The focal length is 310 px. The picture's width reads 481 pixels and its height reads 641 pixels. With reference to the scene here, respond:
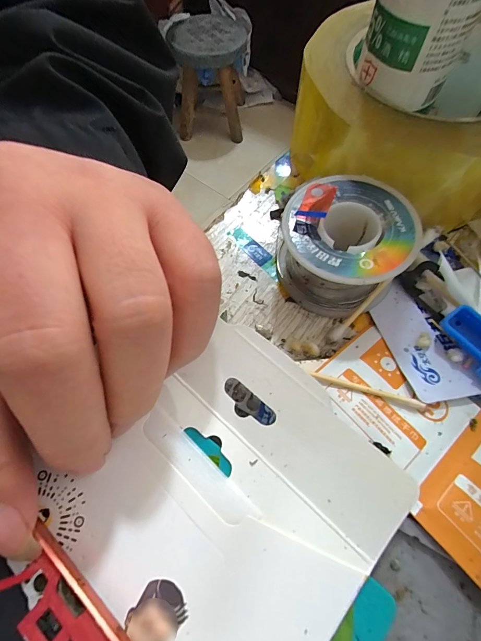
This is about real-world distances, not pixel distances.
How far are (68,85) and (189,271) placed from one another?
107 mm

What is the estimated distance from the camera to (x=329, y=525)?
101 millimetres

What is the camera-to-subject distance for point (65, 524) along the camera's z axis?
100mm

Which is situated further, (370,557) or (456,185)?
(456,185)

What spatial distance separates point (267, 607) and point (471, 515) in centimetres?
7.1

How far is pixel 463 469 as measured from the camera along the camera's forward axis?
0.365 ft

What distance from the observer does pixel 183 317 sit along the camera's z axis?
9.2 centimetres

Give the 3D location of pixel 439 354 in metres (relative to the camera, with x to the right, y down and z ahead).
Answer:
(0.083, 0.014, 0.132)

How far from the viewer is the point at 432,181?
0.146 metres

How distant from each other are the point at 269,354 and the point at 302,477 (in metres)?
0.042

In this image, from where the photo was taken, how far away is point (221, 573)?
95mm

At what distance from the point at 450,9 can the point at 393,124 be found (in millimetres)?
38

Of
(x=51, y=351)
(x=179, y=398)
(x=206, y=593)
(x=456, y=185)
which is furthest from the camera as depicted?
(x=456, y=185)

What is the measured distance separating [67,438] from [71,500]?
4.3cm

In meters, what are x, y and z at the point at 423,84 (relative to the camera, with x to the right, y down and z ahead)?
(0.079, -0.102, 0.135)

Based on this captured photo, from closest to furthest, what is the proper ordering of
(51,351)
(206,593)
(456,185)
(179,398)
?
(51,351)
(206,593)
(179,398)
(456,185)

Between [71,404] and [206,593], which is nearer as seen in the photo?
[71,404]

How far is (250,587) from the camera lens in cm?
9.4

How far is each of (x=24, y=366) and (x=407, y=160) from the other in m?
0.159

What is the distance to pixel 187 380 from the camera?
12.0cm

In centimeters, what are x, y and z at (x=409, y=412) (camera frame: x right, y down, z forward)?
(6.4, 3.5, 12.0)

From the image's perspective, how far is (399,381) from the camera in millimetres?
127

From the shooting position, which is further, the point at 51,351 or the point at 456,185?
the point at 456,185
